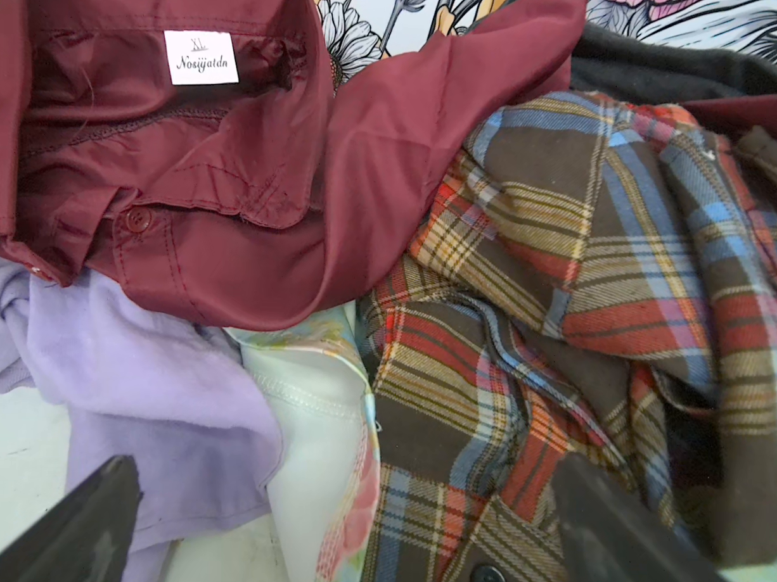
Operator: If a printed copy of the photo were rotated by 180 degrees twice, where would the grey garment at [631, 71] be, left or right?
Robot: Right.
Operator: If this image were split down the middle into two tiles, which tile would hold the part of the cloth at [243, 197], right or left?
Robot: Left.
